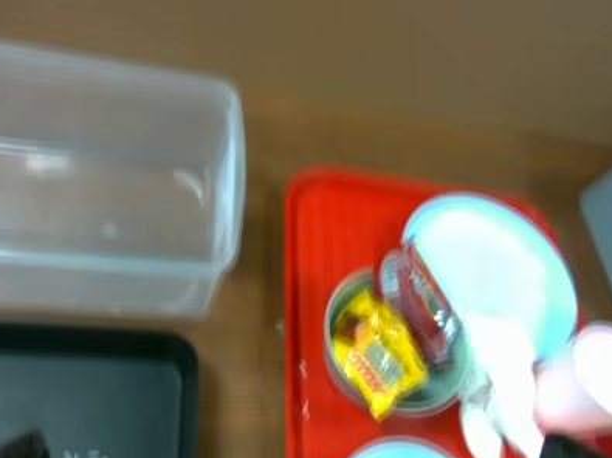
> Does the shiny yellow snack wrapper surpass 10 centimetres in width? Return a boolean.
false
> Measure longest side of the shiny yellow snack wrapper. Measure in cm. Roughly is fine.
8
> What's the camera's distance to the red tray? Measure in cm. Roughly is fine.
52
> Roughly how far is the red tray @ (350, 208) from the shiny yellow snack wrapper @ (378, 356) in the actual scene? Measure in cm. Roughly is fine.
20
